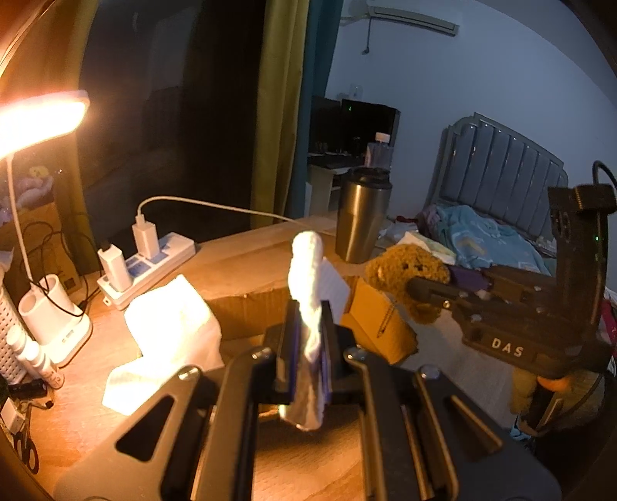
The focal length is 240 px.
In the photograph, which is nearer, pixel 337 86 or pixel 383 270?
pixel 383 270

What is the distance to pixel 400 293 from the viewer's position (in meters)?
0.179

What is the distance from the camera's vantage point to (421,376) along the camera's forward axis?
64mm

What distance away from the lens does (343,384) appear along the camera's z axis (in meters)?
0.068

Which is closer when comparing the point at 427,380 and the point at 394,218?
the point at 427,380

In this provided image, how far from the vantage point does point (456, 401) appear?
5.0 cm

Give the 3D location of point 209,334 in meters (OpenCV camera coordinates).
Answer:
(-0.089, 0.079, 0.194)

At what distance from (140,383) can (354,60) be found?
230.9 cm

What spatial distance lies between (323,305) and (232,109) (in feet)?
2.942

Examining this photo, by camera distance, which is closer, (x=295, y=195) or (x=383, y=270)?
(x=383, y=270)

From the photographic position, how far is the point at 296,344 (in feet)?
0.294

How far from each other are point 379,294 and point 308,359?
7.68 inches

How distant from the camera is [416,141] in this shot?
66.95 inches

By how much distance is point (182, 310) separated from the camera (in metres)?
0.196

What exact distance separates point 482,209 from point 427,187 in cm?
55.7

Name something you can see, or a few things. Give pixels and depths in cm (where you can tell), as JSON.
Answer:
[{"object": "white cloth", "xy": [306, 292], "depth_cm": 11.3}, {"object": "desk", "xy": [89, 416]}, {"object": "box", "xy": [370, 320], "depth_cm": 28.7}, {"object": "plush", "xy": [408, 278], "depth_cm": 17.4}]

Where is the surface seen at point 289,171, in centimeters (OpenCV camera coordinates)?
(-7.3, -33.4, 97.4)

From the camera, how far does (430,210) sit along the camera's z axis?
165.5cm
